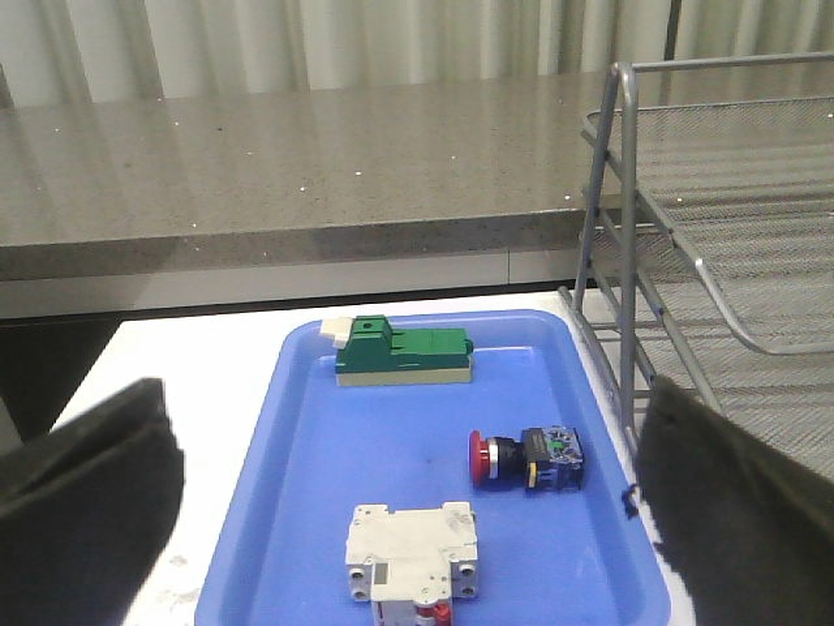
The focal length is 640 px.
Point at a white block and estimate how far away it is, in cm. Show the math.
Position in the image: (411, 554)
Edge pixels: (347, 565), (477, 562)
Apparent size = √((477 - 347)² + (565 - 562)²) = 130 px
Actual size ≈ 7.4 cm
Depth = focal length × actual size / apparent size = 640 × 7.4 / 130 = 36.4 cm
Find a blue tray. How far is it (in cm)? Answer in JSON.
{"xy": [326, 483], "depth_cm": 46.3}
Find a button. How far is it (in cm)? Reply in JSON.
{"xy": [527, 458], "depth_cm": 43.5}
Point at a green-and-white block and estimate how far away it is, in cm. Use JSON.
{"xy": [403, 355], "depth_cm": 54.3}
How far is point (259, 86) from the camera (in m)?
1.19
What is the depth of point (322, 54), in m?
1.16
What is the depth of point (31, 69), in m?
1.16
